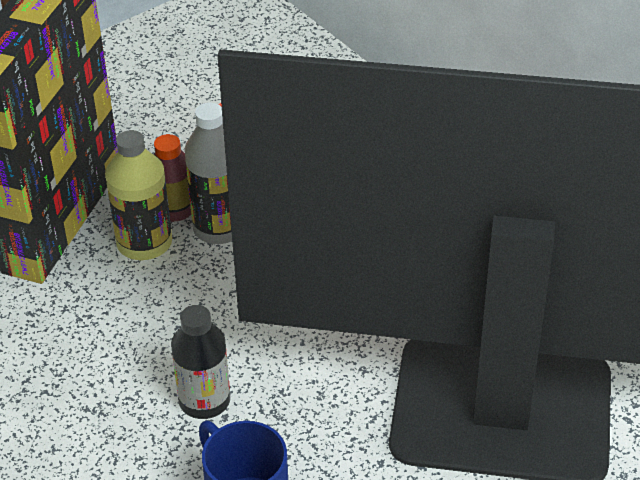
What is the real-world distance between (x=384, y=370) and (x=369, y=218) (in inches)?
10.36

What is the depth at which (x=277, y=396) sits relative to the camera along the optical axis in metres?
1.51

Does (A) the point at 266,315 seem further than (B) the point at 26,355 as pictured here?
No

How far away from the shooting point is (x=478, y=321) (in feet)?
4.59

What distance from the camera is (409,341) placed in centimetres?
155.1

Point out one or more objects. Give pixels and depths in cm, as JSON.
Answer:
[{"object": "mug", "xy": [242, 452], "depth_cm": 140.5}, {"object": "monitor", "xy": [447, 243], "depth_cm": 133.3}]

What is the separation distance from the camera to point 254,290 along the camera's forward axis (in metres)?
1.42

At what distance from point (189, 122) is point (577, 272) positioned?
0.67m

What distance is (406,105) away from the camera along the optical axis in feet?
4.03

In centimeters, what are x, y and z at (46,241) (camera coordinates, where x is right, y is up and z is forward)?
(-30.6, -0.2, 161.7)

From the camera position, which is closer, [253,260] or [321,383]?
[253,260]

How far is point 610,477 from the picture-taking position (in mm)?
1433

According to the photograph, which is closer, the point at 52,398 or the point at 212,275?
the point at 52,398

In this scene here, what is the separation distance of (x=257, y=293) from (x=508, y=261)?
26.3cm

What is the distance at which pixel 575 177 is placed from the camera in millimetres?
1253

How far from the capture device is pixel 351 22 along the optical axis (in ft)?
6.59

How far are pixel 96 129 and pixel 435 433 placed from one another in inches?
21.25

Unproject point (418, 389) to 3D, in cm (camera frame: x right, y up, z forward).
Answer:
(10.2, -15.5, 150.4)
